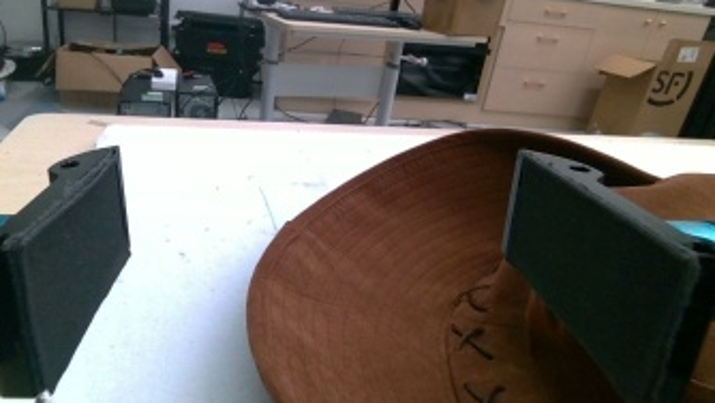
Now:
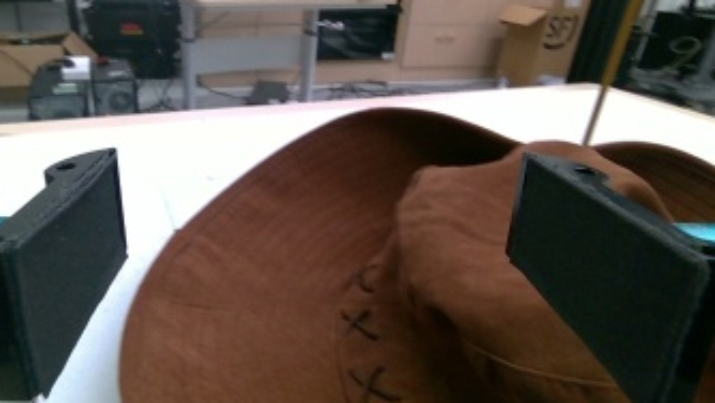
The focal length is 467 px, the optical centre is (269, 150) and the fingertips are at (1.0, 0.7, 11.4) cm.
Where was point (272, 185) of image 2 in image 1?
[378, 193]
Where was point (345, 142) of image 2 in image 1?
[455, 160]
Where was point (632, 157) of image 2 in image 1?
out of view
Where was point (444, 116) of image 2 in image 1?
[568, 142]
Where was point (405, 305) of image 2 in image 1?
[524, 328]
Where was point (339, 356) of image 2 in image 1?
[451, 369]
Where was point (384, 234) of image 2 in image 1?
[492, 257]
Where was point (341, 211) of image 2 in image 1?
[447, 228]
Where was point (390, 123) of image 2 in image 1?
[504, 145]
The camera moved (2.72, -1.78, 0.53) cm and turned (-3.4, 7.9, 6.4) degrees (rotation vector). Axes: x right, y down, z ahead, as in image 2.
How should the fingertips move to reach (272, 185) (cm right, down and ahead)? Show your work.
Match in image 1: (378, 193)
Lens distortion: small
With the camera's turn undone = (378, 193) rotated by (3.4, -7.9, -6.4) degrees = (314, 156)
Parallax in x = 314 - 272 = 42 px
Pixels from centre = 314 - 269 = 45 px
Depth = (focal length · move right - pixels from centre · move ahead) / parallax = (467 · 2.72 - 45 · 0.53) / 42 = (1270.24 - 23.85) / 42 = 1246.39 / 42 = 29.7 cm
Right of the camera = (x - centre x) · depth / focal length = (272 - 269) · 29.7 / 467 = 0.2 cm
Down from the camera = (y - centre y) · depth / focal length = (185 - 150) · 29.7 / 467 = 2.2 cm
From the fingertips = (right, down, depth) - fingertips = (0.2, 2.2, 29.7) - (1.0, 0.7, 11.4) = (-0.8, 1.5, 18.3) cm
Is that point where the fingertips would close? no
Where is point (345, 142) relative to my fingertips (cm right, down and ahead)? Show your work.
Match in image 1: (455, 160)
Lens distortion: small
With the camera's turn undone = (455, 160) rotated by (3.4, -7.9, -6.4) degrees = (383, 116)
Parallax in x = 383 - 345 = 38 px
Pixels from centre = 383 - 269 = 114 px
Depth = (focal length · move right - pixels from centre · move ahead) / parallax = (467 · 2.72 - 114 · 0.53) / 38 = (1270.24 - 60.42) / 38 = 1209.82 / 38 = 31.8 cm
Right of the camera = (x - centre x) · depth / focal length = (345 - 269) · 31.8 / 467 = 5.2 cm
Down from the camera = (y - centre y) · depth / focal length = (142 - 150) · 31.8 / 467 = -0.5 cm
From the fingertips = (right, down, depth) - fingertips = (5.2, -0.5, 31.8) - (1.0, 0.7, 11.4) = (4.2, -1.2, 20.4) cm
Is that point where the fingertips would close? no
